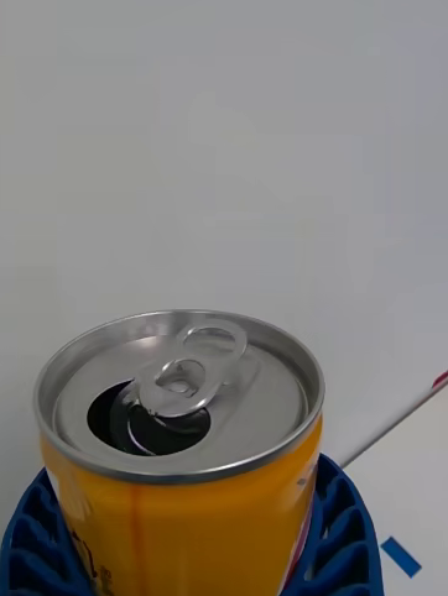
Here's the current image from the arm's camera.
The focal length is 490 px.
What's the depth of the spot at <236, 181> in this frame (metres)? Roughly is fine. 0.25 metres
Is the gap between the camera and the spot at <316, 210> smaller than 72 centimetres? yep
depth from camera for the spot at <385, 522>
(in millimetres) 530 millimetres
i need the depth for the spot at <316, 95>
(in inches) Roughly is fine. 10 inches
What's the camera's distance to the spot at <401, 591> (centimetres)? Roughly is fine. 48 centimetres
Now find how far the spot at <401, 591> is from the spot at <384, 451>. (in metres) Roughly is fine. 0.16 metres
